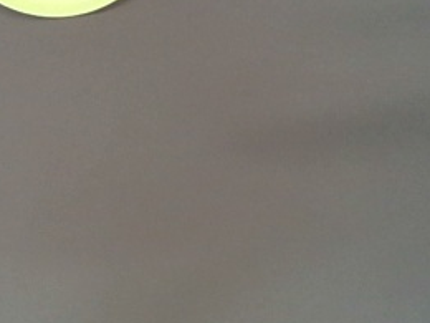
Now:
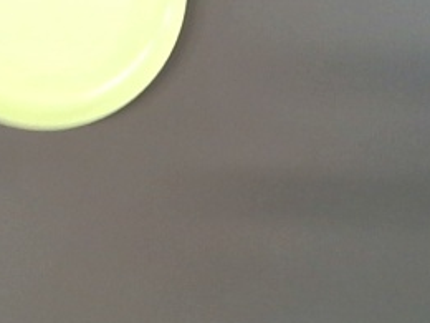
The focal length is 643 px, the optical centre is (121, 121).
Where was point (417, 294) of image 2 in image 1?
[427, 111]
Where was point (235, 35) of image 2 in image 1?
out of view
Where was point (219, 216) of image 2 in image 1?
[239, 70]
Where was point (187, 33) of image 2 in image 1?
out of view
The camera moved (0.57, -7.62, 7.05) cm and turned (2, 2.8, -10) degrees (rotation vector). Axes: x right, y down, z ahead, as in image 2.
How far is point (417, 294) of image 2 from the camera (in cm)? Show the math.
Same point in image 1: (427, 111)
Lens distortion: small
Corrected for the turn = (427, 111) rotated by (-2, -2.8, 10) degrees = (385, 183)
Shift in y = 183 − 294 = -111 px
Pixels from centre = 183 − 121 = 62 px
Depth = (focal length × move down − pixels from centre × move ahead) / shift = (643 × (-7.62) − 62 × 7.05) / (-111) = (-4899.66 − 437.1) / (-111) = -5336.76 / (-111) = 48.1 cm
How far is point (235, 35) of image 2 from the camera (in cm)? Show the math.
Same point in image 1: out of view, so can't triangulate
Estimated depth ≈ 42.4 cm
